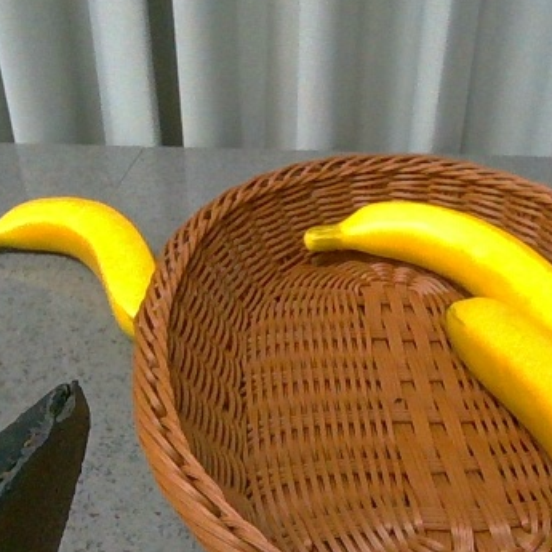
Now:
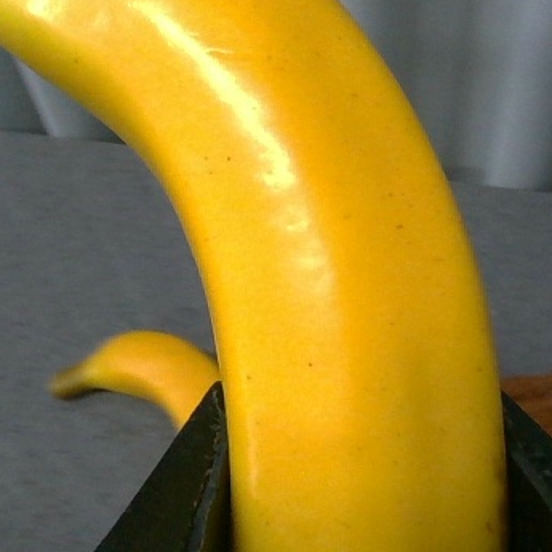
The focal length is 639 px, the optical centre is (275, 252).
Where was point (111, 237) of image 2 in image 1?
out of view
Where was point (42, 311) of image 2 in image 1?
out of view
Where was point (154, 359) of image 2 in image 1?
[53, 204]
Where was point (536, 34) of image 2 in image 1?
[308, 32]
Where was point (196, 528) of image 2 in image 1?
on the gripper
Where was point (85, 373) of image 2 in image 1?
out of view
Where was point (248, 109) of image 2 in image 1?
out of view
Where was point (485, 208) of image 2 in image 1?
[291, 158]
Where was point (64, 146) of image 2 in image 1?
out of view
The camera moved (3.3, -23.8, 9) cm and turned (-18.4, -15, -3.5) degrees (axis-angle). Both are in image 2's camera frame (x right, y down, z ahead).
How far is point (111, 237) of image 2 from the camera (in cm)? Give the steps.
In image 1: out of view, so can't triangulate
Depth ≈ 45.7 cm
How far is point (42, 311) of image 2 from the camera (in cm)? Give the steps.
In image 1: out of view, so can't triangulate
Depth ≈ 41.8 cm
